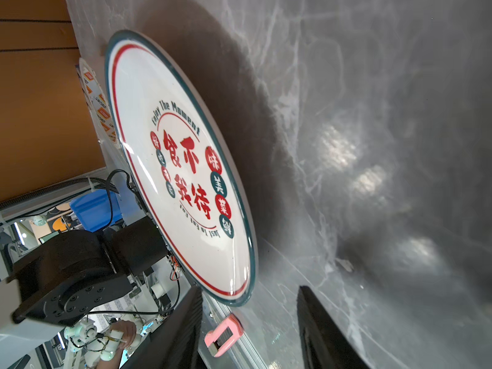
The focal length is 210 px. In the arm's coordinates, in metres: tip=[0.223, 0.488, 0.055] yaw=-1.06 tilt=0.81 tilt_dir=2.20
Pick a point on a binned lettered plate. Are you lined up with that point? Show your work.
Binned lettered plate: at (174, 148)
Where the gripper would land if lowered vertically: (294, 249)
Error right in the image ~ -0.114 m
Error up in the image ~ 0.024 m
Image right, in the arm's axes = (cos(yaw), sin(yaw)) = (cos(-1.06), sin(-1.06)) = (0.489, -0.872)
Image up, in the arm's axes = (-sin(yaw), cos(yaw)) = (0.872, 0.489)
Move = error right * image right + error up * image up = -0.114 * (0.489, -0.872) + 0.024 * (0.872, 0.489) = (-0.035, 0.111) m
Goal = tip + move = (0.223, 0.488) + (-0.035, 0.111) = (0.188, 0.599) m
Distance to move = sqrt((-0.035)**2 + 0.111**2) = 0.116 m
Lined up (within 0.02 m)? 0.116 >= 0.02, so no
